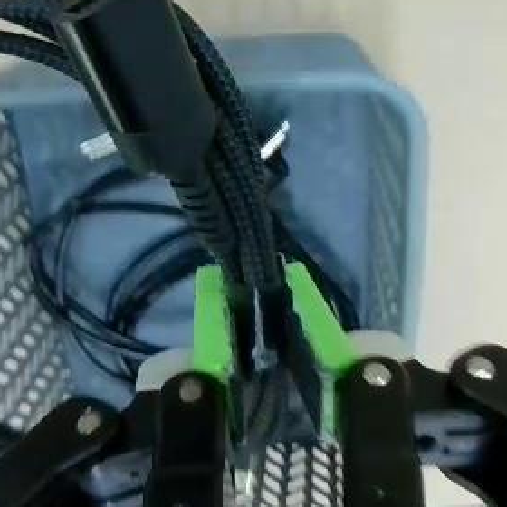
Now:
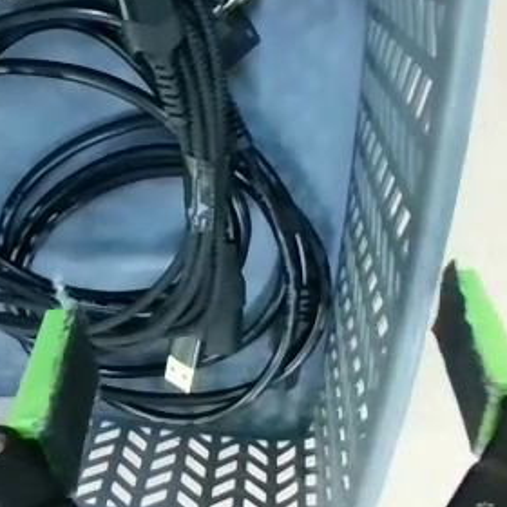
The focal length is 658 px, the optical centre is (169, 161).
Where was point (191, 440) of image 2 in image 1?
[267, 448]
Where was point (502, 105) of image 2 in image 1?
[477, 186]
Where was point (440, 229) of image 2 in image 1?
[410, 320]
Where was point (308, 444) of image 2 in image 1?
hidden
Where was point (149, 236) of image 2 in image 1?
hidden
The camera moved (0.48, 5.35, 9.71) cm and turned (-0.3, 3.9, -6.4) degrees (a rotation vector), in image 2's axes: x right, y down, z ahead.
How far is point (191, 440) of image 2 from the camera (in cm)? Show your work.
Match in image 1: (267, 448)
Lens distortion: too large to triangulate
Estimated depth ≈ 33.5 cm
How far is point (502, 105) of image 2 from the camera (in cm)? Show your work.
Match in image 1: (477, 186)
Lens distortion: too large to triangulate
Estimated depth ≈ 25.4 cm
